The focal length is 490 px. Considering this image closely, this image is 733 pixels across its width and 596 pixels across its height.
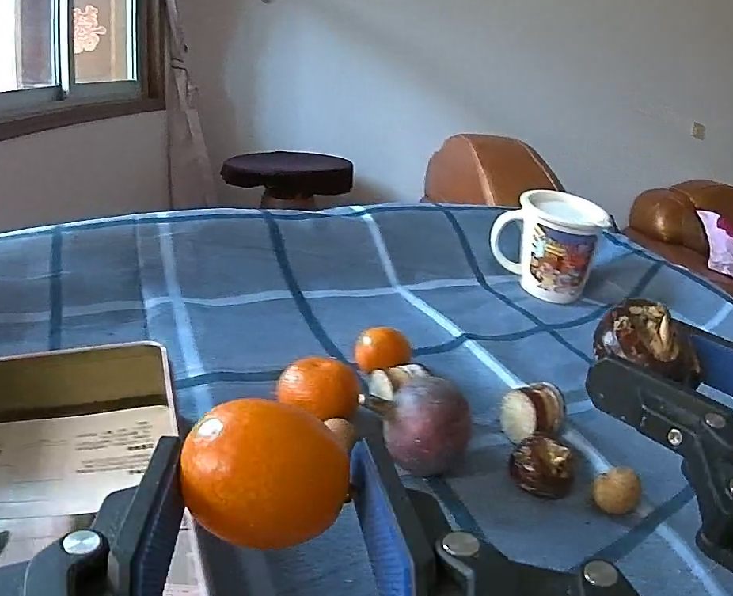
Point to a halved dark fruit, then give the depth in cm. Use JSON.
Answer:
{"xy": [535, 408], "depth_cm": 27.1}

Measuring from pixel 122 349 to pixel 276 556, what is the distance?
14.3 centimetres

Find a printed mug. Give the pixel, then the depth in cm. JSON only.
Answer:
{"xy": [555, 246], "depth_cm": 46.7}

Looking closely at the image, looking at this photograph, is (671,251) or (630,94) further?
(630,94)

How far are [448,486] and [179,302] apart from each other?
25.7cm

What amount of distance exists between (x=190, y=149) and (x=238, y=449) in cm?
252.2

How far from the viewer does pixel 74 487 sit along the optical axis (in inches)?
7.85

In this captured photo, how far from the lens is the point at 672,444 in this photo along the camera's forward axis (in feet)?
0.382

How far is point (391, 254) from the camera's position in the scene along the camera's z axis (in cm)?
49.5

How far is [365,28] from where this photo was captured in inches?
90.63

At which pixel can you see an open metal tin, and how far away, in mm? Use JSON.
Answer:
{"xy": [48, 359], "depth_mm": 231}

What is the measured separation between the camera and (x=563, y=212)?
1.628ft

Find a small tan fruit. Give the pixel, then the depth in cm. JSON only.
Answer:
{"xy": [616, 489], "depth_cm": 22.7}

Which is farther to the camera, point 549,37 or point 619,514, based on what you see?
point 549,37

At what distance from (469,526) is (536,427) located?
0.256ft

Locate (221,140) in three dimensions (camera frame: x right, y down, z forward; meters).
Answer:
(-0.793, -0.906, 2.576)

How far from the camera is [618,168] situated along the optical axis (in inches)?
97.36

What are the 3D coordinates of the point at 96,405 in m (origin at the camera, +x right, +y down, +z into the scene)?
(-0.160, 0.065, 0.255)

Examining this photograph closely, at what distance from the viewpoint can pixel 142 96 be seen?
205.6cm

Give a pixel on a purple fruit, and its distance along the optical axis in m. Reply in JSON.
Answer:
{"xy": [426, 424], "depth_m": 0.232}

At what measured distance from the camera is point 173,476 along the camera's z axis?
9.4cm
